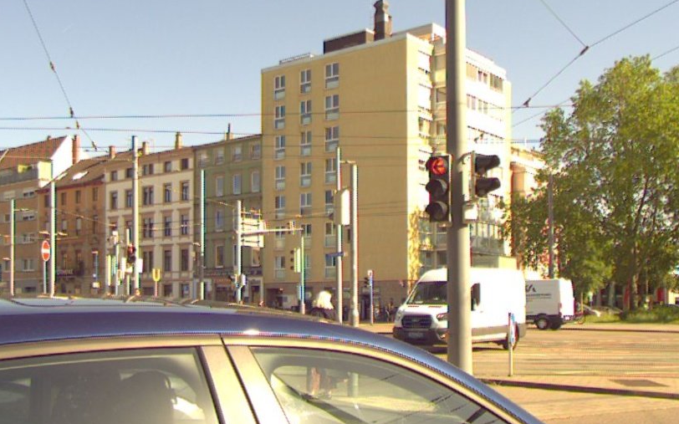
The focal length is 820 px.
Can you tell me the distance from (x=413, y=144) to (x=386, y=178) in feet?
12.2

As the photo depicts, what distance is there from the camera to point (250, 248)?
3121 inches

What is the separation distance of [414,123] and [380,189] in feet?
19.8

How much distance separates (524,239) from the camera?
67.1 metres

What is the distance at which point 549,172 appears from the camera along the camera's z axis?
70.5 m

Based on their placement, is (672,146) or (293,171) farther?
(293,171)

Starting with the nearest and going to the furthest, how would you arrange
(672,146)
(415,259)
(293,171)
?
(672,146)
(415,259)
(293,171)

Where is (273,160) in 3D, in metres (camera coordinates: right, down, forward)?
(-6.57, -4.70, 80.20)

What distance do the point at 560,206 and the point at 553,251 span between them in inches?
148

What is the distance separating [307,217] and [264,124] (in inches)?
395

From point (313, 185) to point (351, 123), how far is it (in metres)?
6.27

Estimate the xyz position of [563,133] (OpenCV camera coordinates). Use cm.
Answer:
(1873, -622, 7414)

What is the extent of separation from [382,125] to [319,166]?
7097 mm

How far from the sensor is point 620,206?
70695 millimetres

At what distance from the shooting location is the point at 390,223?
69869 millimetres

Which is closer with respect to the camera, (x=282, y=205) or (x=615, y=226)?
(x=615, y=226)

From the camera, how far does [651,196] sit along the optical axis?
230 feet

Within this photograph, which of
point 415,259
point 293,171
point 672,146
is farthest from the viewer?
point 293,171

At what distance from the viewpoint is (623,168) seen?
65153 millimetres

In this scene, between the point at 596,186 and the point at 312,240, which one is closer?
the point at 596,186

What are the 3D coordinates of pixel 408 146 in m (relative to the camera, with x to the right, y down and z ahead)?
(5.52, -5.11, 70.60)

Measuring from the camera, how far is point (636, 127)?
201 ft

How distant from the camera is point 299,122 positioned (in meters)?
76.1
